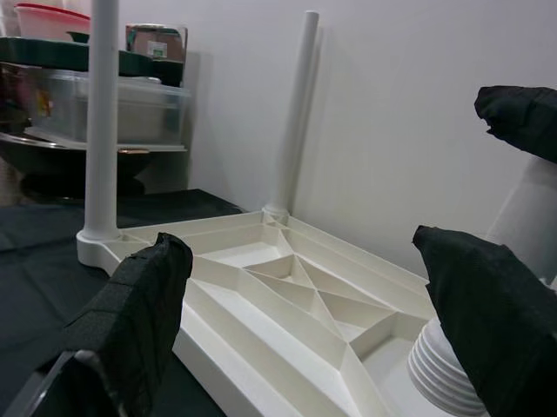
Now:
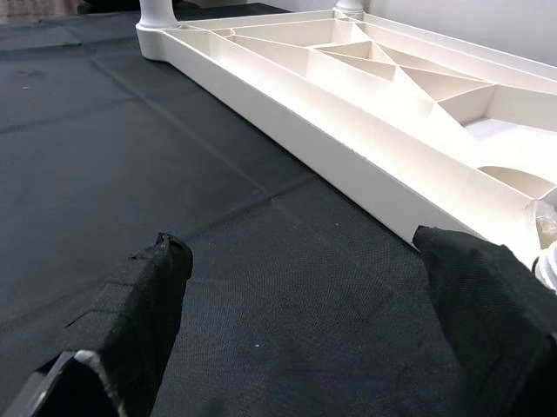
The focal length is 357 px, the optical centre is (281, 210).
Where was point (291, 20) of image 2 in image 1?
[225, 226]
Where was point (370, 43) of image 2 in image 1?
[293, 257]
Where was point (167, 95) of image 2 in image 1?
hidden
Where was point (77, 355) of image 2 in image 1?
on the gripper
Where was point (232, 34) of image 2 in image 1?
hidden
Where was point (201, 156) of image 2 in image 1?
out of view
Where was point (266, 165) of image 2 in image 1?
out of view
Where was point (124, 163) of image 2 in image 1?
out of view
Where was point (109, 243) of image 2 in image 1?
out of view
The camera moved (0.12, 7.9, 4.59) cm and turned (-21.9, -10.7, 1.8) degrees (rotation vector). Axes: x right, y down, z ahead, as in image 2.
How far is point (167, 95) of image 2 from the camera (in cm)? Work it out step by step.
Same point in image 1: hidden, so can't triangulate
Depth by eye ≈ 33.5 cm
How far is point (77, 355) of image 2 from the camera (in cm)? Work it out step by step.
Same point in image 1: it moves with the camera, so can't triangulate
Depth by eye ≈ 5.7 cm
